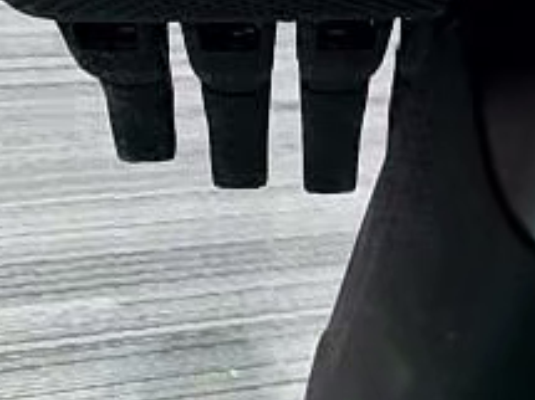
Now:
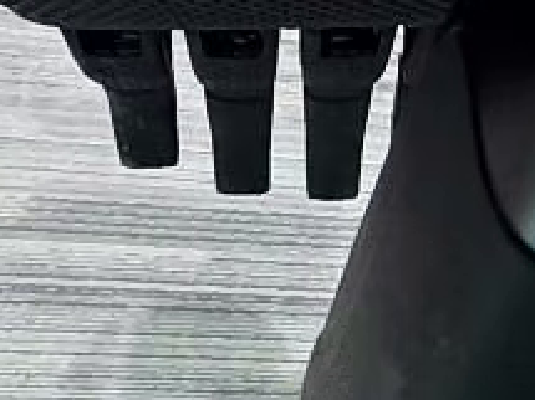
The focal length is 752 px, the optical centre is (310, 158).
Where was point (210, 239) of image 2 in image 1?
[115, 285]
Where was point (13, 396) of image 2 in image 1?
out of view
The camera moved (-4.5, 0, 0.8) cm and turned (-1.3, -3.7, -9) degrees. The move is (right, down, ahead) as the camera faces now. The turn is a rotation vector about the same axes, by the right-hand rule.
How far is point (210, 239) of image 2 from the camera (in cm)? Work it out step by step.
Match in image 1: (115, 285)
Lens distortion: small
Corrected for the turn = (115, 285) rotated by (1.3, 3.7, 9) degrees = (151, 238)
Parallax in x = 151 − 210 = -59 px
Pixels from centre = 151 − 310 = -159 px
Depth = (focal length × move right − pixels from centre × move ahead) ÷ parallax = (752 × (-4.5) − (-159) × 0.8) ÷ (-59) = (-3384 − (-127.2)) ÷ (-59) = -3256.8 ÷ (-59) = 55.2 cm
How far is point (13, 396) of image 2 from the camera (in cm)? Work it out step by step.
Match in image 1: out of view, so can't triangulate
Depth by eye ≈ 49.6 cm
